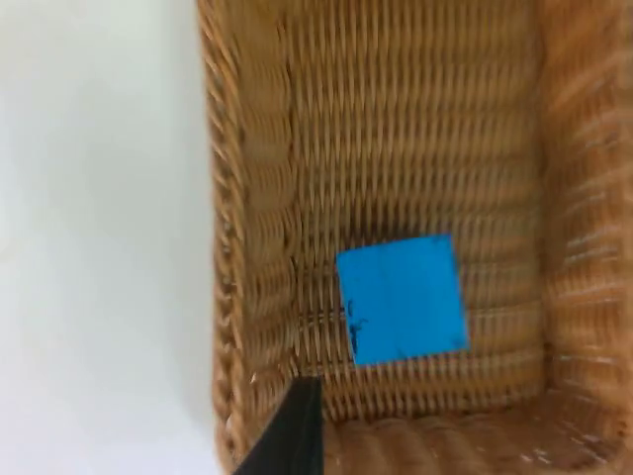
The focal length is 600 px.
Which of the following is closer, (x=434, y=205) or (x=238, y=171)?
(x=238, y=171)

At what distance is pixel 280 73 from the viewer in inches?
12.42

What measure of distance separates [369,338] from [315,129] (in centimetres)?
11.9

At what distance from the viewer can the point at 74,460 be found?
0.33 m

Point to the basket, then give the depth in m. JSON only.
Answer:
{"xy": [248, 198], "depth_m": 0.284}

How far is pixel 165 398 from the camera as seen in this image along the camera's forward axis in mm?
329

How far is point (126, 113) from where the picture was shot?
33.0cm

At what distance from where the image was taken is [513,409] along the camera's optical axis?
1.017ft

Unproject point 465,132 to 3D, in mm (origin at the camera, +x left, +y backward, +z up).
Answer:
(-75, -313, 60)

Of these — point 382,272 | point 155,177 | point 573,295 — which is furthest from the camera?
point 155,177

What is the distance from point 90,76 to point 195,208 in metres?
0.09

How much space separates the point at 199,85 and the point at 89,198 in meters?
0.09

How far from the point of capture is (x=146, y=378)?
33.0 centimetres

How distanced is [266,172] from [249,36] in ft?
0.21

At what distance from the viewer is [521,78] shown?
1.024 ft

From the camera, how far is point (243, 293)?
275 mm

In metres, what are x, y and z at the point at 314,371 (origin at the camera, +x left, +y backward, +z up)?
(0.003, -0.314, -0.064)

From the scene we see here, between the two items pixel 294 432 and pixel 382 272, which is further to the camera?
pixel 382 272
